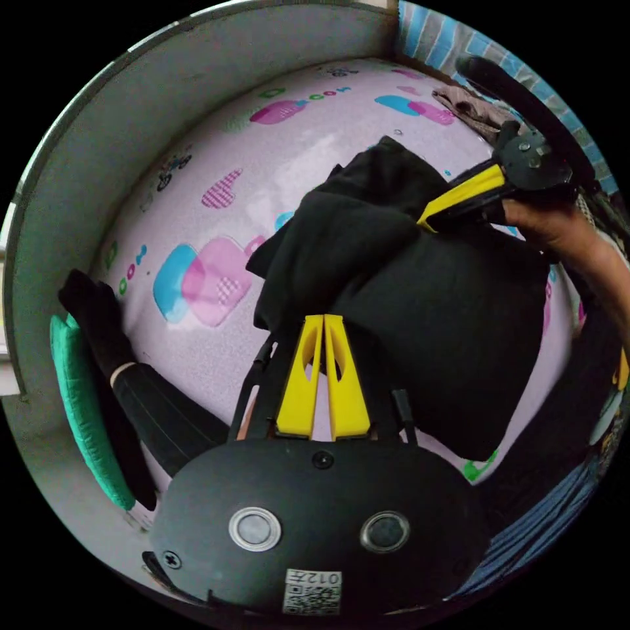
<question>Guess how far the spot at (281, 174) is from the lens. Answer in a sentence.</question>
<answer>The spot at (281, 174) sits 26.5cm from the camera.</answer>
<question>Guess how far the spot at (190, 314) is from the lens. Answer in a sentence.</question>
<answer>The spot at (190, 314) sits 27.6cm from the camera.</answer>
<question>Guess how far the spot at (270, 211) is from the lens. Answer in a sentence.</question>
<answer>The spot at (270, 211) sits 26.4cm from the camera.</answer>
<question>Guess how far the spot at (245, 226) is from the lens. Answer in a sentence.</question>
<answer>The spot at (245, 226) sits 26.8cm from the camera.</answer>
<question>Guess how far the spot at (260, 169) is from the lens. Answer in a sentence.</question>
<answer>The spot at (260, 169) sits 27.0cm from the camera.</answer>
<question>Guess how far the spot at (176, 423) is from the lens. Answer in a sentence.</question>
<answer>The spot at (176, 423) sits 19.9cm from the camera.</answer>
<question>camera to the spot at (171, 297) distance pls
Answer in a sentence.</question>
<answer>The camera sees the spot at (171, 297) at a depth of 28.2cm.</answer>
